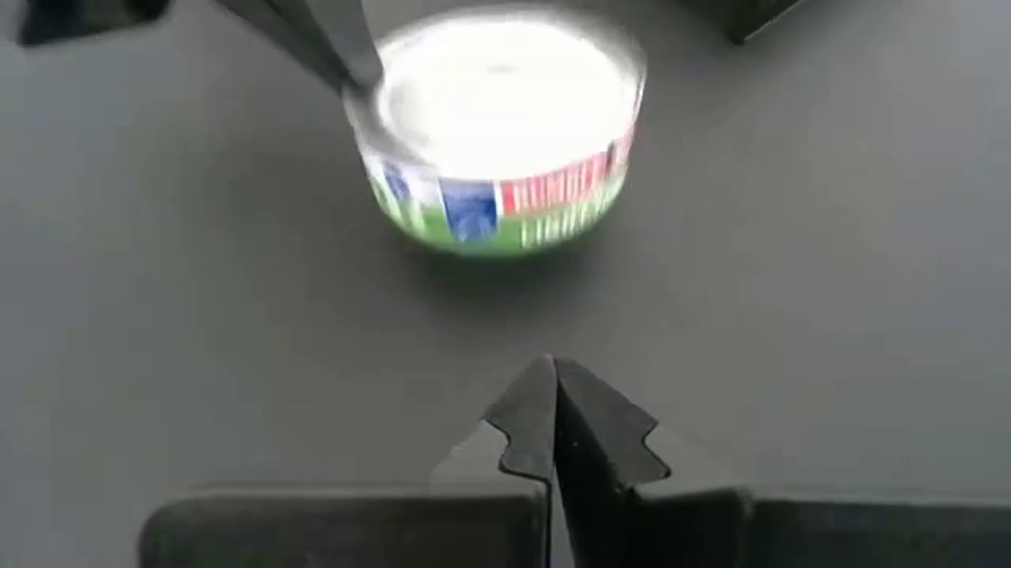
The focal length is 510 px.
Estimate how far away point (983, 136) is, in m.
0.212
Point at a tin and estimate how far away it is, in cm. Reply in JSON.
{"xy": [493, 123], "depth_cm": 15.2}
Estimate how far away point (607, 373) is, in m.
0.171
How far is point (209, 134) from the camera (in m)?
0.227
